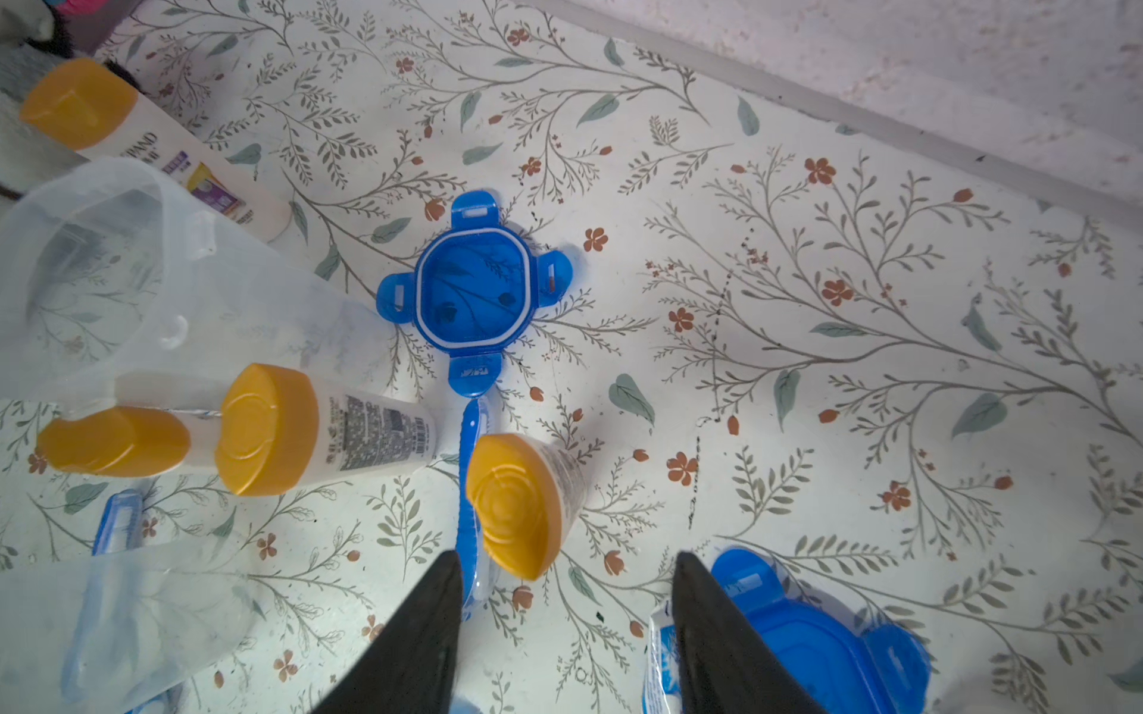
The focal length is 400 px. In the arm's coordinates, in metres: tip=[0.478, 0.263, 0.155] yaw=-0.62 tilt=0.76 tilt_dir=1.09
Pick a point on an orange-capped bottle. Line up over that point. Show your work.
Orange-capped bottle: at (520, 501)
Where the gripper would land: (600, 521)
Gap right in the image ≈ -0.017 m
Gap up in the image ≈ 0.015 m
Image right, in the arm's axes = (cos(yaw), sin(yaw)) = (cos(-0.62), sin(-0.62)) = (0.814, -0.581)
Image up, in the arm's axes = (-sin(yaw), cos(yaw)) = (0.581, 0.814)
Move = gap right × image right + gap up × image up = -0.017 × (0.814, -0.581) + 0.015 × (0.581, 0.814) = (-0.005, 0.022) m
Target = tip + move = (0.478, 0.263) + (-0.005, 0.022) = (0.473, 0.285) m
Distance to move = √((-0.005)² + 0.022²) = 0.023 m
Lined up already (within 0.02 m)? 0.023 ≥ 0.02, so no
